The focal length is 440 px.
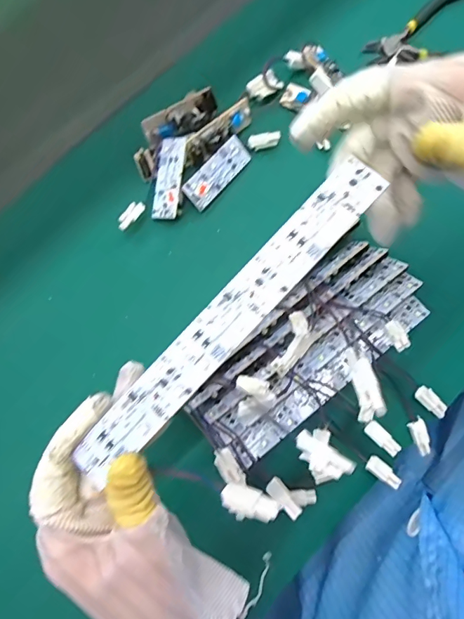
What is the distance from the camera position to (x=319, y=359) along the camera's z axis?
1.063ft

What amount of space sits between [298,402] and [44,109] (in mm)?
447

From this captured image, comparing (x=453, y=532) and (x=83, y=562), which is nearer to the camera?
(x=83, y=562)

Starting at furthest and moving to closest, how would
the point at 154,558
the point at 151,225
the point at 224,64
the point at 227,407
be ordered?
the point at 224,64 > the point at 151,225 > the point at 227,407 > the point at 154,558

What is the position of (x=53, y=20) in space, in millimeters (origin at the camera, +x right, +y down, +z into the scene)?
(-194, -315, 494)

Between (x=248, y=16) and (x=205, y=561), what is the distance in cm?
48.4

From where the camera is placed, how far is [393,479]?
1.014 ft

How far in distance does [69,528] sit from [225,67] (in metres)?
0.444

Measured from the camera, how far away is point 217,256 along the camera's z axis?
1.224ft

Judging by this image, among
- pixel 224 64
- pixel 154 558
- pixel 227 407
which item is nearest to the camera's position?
pixel 154 558

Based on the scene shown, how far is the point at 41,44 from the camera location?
0.503 meters

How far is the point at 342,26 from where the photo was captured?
51.1 centimetres

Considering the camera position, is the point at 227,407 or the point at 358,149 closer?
the point at 358,149

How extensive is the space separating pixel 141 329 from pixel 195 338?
331 mm

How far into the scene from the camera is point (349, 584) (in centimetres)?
29.5

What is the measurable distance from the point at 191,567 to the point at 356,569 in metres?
0.153

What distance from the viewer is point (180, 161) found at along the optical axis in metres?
0.359

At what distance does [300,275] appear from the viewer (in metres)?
0.203

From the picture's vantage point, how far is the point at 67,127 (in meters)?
0.526

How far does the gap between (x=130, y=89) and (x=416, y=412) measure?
18.16 inches

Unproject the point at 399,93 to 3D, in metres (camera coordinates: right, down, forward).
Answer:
(0.082, -0.106, 0.217)

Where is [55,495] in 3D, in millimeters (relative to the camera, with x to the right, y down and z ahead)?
(-81, 85, 200)
